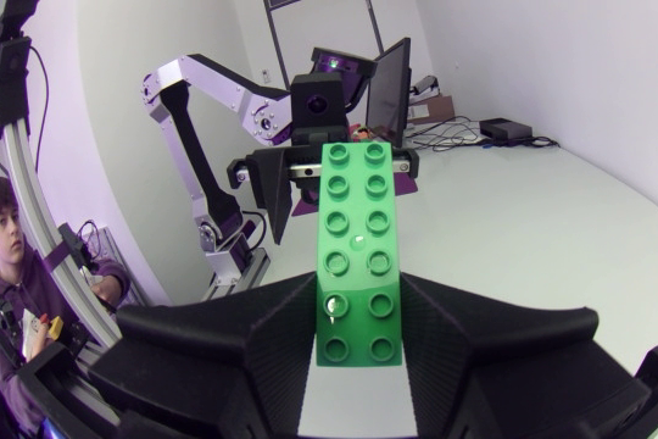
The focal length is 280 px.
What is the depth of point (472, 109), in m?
1.638
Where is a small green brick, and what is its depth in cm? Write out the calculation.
Position in the image: (357, 262)
Edges: (318, 254), (397, 254)
Span in the image = 397 − 318 = 79 px
Real span ≈ 3.1 cm
Depth = focal length × real span ÷ span in the image = 280 × 3.1 ÷ 79 = 11.0 cm
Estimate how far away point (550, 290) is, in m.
0.307
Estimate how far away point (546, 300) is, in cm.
29.5
